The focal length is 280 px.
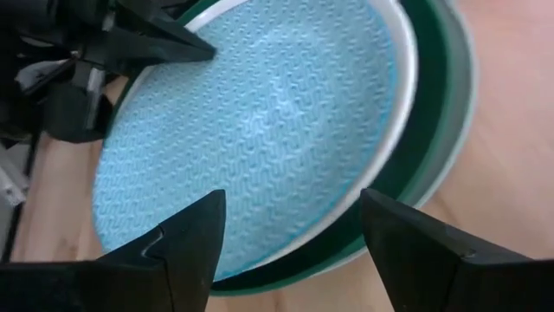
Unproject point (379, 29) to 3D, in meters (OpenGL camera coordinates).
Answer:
(0.056, 0.068, -0.152)

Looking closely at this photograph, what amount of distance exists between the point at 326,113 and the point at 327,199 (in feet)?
0.177

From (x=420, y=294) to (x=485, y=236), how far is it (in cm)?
8.6

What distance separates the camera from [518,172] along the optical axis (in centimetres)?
13.5

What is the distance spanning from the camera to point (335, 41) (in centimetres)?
17.4

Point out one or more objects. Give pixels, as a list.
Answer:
- green-rimmed dish (430, 169)

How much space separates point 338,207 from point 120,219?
14.3 centimetres

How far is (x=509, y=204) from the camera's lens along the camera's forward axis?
0.432ft

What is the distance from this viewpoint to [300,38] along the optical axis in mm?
195

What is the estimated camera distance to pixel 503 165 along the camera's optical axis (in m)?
0.139

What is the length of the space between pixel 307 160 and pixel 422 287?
0.301ft

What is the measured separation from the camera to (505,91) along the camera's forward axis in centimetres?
15.2

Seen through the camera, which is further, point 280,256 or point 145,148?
point 145,148

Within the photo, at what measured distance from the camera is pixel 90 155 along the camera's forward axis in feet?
0.997

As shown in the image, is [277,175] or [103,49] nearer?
[277,175]

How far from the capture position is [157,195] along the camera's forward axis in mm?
190

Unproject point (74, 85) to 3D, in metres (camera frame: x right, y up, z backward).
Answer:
(-0.146, 0.050, -0.204)

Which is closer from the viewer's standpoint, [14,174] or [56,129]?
[56,129]
